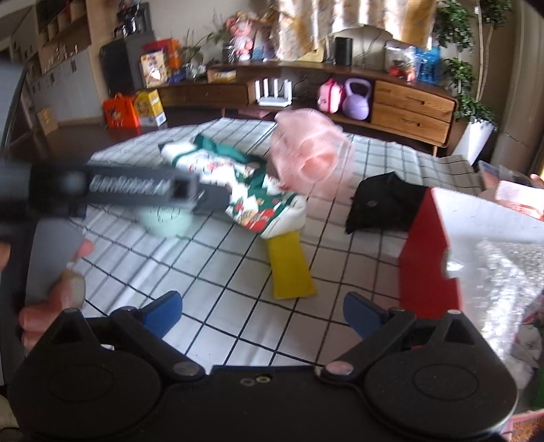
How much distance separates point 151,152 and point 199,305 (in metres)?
0.423

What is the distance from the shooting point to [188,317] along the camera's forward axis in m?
0.243

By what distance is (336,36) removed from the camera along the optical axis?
4.611 feet

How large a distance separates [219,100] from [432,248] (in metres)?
1.905

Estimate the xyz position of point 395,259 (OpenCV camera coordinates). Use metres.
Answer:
(0.151, 0.045, 0.289)

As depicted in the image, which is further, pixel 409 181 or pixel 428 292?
pixel 409 181

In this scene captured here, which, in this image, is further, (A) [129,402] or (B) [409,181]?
(B) [409,181]

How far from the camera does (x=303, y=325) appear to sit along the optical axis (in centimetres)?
23.5

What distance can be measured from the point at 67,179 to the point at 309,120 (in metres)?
0.290

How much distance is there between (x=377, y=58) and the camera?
1.433 meters

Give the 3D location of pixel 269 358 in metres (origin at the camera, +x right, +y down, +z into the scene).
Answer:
(-0.001, 0.123, 0.211)

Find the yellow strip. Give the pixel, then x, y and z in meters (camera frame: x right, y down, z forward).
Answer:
[290,271], at (0.020, 0.052, 0.269)

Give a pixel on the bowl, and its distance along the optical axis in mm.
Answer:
(164,222), 300 mm

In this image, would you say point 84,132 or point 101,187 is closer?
point 101,187

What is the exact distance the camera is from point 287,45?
4.977 ft

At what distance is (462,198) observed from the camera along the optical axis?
0.702 ft

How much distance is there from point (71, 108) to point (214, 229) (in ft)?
11.920

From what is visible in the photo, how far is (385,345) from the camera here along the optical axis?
6.4 centimetres

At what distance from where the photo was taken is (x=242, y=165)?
322 mm
